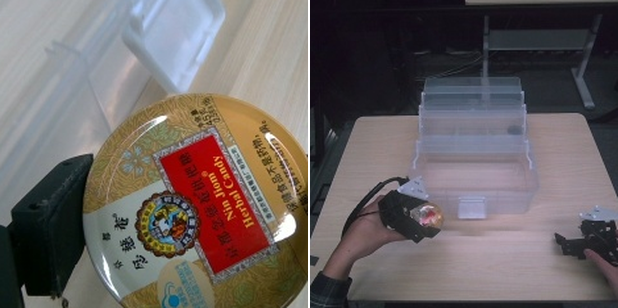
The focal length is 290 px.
what depth is pixel (57, 208) at
1: 13 centimeters 2: 7 centimeters
2
Quick one: pixel (99, 77) nearer the lens than the round tin seen at (201, 207)?
1: Yes 2: No
2
I wonder if pixel (44, 208) is further away from the camera than pixel (238, 8).
1: Yes 2: No
2
What's the depth to pixel (170, 58)?
1: 11 centimeters 2: 16 centimeters
2
Measure pixel (99, 77) to pixel (238, 8), straight line.
1: 7 centimeters 2: 28 centimeters 3: 14 centimeters 4: 4 centimeters
3
